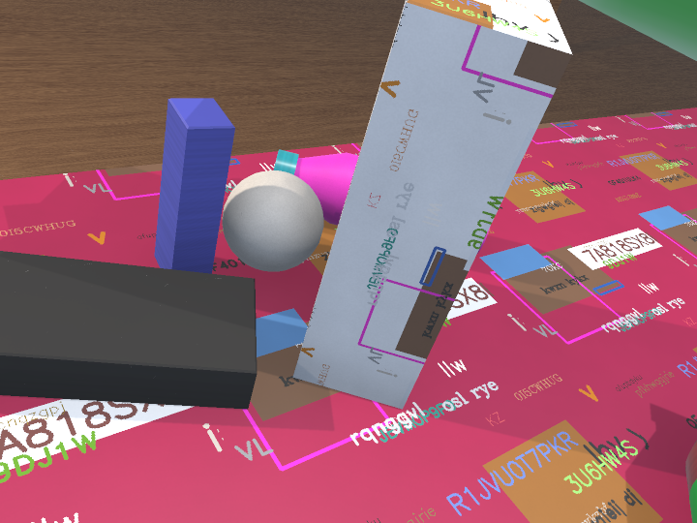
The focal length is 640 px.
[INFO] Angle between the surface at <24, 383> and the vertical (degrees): 0
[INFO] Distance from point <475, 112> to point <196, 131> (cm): 12.8
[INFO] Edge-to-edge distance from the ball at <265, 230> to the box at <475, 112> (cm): 0.7
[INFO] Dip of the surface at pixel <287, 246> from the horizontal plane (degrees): 81
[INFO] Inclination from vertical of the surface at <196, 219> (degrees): 0
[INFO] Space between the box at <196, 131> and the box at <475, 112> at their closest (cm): 5.8
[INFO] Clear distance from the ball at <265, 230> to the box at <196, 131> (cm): 1.0
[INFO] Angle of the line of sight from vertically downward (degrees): 53
